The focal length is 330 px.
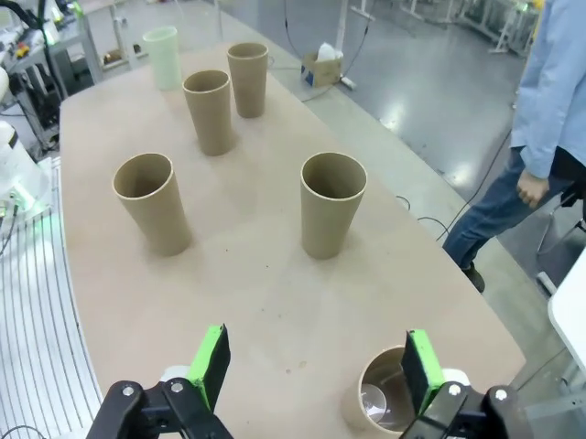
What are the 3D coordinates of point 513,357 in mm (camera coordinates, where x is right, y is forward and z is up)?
(364, 431, -212)

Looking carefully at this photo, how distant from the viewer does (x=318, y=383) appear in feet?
1.375

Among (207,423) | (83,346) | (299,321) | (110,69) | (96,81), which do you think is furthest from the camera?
(110,69)

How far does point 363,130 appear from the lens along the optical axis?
7.132ft

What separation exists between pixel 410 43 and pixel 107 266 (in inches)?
150.94

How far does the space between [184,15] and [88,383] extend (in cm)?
423.5

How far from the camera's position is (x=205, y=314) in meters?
0.470

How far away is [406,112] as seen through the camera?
2.347 meters

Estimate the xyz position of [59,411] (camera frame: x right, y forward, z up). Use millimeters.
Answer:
(-467, 465, -363)

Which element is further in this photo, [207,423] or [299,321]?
[299,321]

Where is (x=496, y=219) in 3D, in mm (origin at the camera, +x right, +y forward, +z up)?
(732, 1030, 37)

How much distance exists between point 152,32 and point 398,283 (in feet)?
2.772

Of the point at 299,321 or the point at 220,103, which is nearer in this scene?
the point at 299,321

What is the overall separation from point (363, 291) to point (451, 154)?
1987mm

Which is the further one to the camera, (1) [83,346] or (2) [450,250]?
(2) [450,250]

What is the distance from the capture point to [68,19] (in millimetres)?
1823

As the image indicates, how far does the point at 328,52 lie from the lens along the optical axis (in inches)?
92.19

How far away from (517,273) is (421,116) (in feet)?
4.594

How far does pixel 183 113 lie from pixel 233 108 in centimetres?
12.3

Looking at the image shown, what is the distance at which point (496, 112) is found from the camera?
2.495 metres

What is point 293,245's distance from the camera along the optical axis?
54.6 cm

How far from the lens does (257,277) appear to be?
51.0cm

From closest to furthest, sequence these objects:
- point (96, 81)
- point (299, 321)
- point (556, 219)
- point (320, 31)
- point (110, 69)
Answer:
point (299, 321) < point (556, 219) < point (96, 81) < point (110, 69) < point (320, 31)
